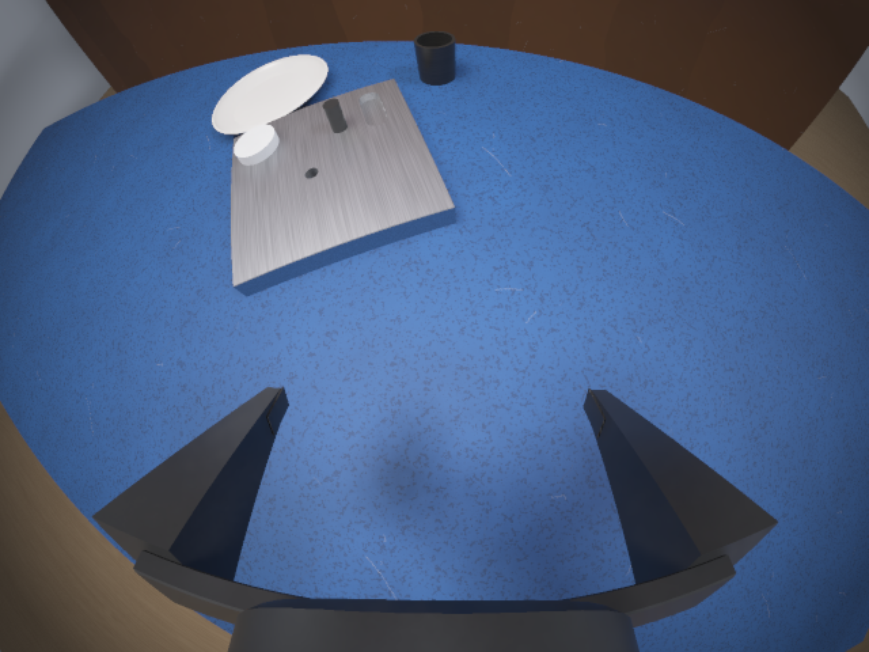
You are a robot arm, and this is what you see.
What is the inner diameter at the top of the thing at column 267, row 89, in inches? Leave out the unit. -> 5
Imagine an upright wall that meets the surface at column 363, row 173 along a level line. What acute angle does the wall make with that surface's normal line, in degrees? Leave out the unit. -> 0
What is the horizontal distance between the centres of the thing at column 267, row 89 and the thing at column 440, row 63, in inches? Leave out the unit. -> 7
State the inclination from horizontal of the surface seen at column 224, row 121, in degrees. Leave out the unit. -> 27
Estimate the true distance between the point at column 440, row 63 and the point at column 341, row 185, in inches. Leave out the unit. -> 6
